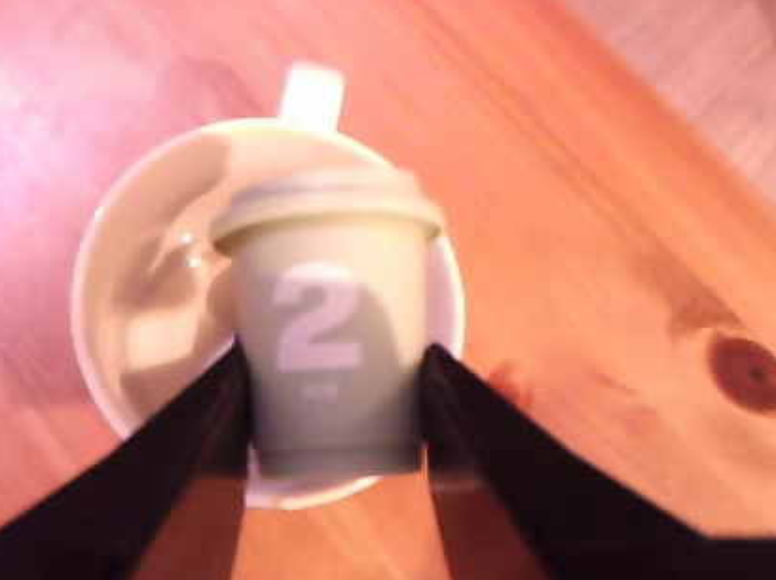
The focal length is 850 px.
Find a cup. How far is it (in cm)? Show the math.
Pixel: (323, 247)
Opposite edges: (327, 169), (327, 476)
Span in pixels = 476 − 169 = 307 px
True span ≈ 4.1 cm
Depth = focal length × true span / span in pixels = 850 × 4.1 / 307 = 11.4 cm
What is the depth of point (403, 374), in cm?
11.7
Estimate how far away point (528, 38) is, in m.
0.297
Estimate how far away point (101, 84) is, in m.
0.270
